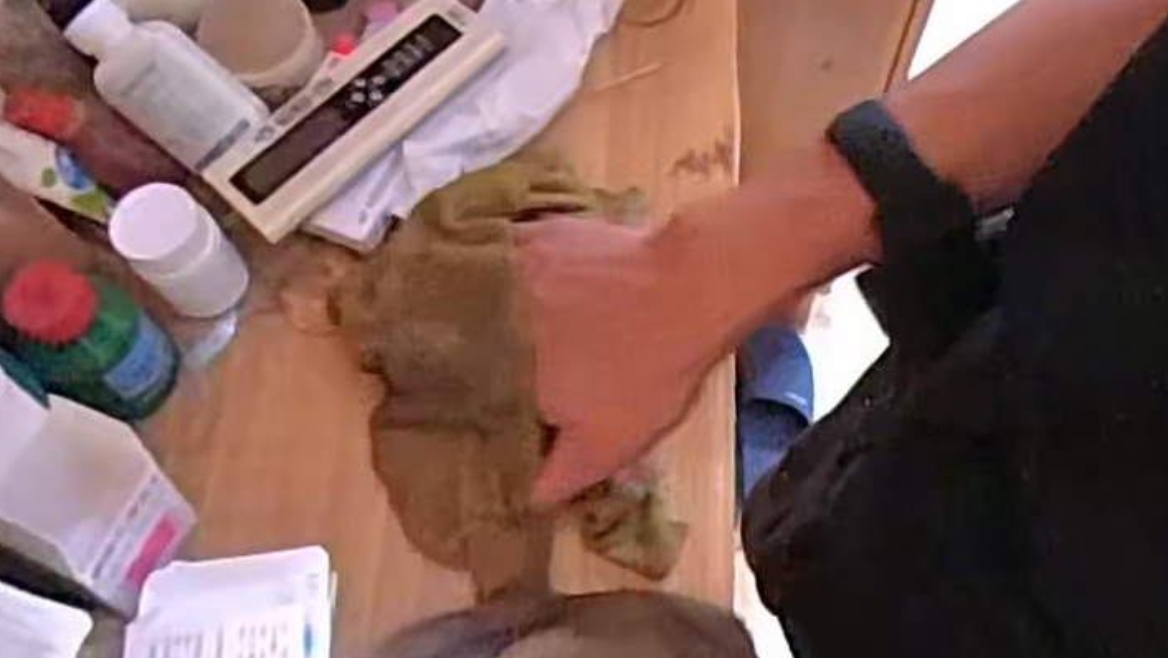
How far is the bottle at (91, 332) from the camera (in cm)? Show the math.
Edge pixels: (16, 271), (157, 412)
Real span ≈ 8.3 cm
Span in the image = √((157 − 16)² + (412 − 271)²) = 199 px
Focal length ≈ 1170 px
Distance from the camera = focal length × real span / span in the image = 1170 × 8.3 / 199 = 48.8 cm
